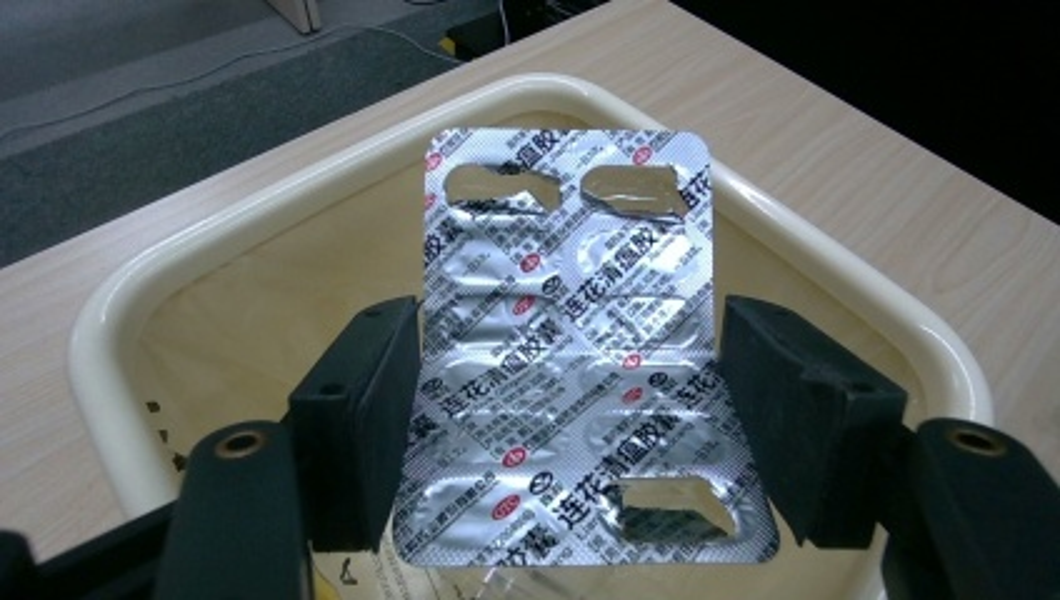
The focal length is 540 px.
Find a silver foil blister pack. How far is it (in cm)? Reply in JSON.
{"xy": [576, 451], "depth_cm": 9.0}
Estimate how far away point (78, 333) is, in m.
0.11
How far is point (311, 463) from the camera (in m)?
0.07
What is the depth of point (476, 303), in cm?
10.1
